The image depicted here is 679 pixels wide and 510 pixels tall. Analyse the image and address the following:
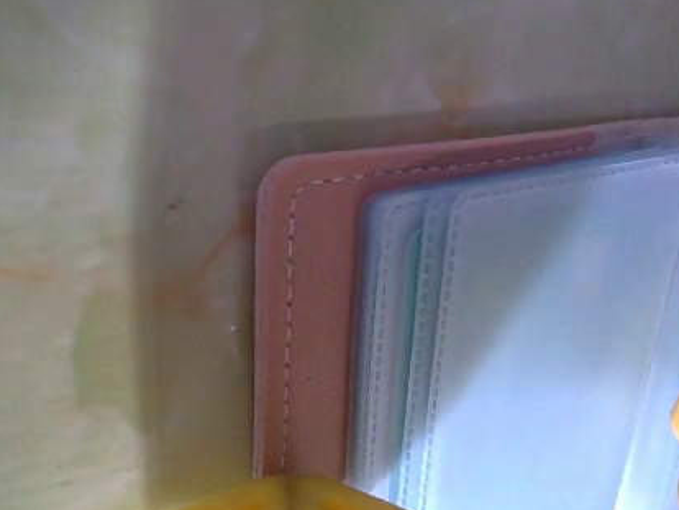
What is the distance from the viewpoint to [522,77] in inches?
3.89

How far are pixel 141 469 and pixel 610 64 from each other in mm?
96

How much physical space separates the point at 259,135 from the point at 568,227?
50 millimetres

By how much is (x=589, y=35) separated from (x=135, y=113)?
0.243ft

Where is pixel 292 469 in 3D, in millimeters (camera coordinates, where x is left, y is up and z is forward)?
(7, -30, 89)

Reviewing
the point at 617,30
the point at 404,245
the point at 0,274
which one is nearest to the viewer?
the point at 0,274

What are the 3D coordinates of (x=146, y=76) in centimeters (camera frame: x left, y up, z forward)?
(2.0, 1.9, 6.6)

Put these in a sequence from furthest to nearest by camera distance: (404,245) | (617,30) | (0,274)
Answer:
(617,30) > (404,245) > (0,274)

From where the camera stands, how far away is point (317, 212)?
0.08 metres

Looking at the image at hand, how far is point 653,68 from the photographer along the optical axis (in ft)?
0.39

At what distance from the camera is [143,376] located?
0.249 ft

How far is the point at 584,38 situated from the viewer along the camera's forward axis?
104mm

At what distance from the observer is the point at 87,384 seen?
0.07 m

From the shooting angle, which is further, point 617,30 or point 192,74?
point 617,30

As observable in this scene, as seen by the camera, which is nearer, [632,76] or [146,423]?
[146,423]

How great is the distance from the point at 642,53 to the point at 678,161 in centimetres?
2.0

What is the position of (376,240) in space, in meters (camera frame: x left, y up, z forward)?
(-0.004, 0.002, 0.081)

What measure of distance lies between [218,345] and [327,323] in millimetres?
14

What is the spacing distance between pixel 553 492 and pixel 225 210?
85mm

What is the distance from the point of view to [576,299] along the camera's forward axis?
10.6 cm

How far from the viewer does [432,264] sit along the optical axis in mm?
85

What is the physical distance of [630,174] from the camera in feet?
0.34

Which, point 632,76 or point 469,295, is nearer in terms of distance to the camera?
point 469,295
